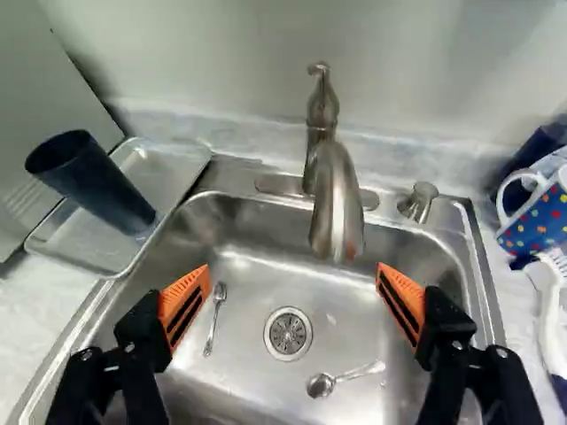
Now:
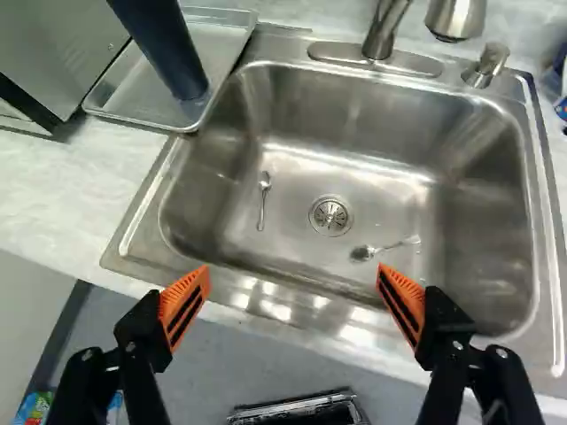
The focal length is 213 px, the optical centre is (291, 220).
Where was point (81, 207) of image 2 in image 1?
out of view
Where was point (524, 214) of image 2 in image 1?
hidden
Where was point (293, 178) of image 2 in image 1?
[249, 289]
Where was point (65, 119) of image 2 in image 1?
[2, 261]
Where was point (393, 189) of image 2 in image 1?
[353, 301]
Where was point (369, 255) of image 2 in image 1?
[328, 390]
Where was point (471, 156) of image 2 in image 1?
[422, 279]
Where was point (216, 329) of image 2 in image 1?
out of view
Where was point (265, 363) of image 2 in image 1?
out of view
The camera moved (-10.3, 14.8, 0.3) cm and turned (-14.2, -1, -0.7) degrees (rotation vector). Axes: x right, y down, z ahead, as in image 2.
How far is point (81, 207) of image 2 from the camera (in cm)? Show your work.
In image 1: out of view, so can't triangulate
Depth by eye ≈ 33.2 cm
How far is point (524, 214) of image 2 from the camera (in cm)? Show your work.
In image 1: hidden, so can't triangulate
Depth by eye ≈ 30.8 cm
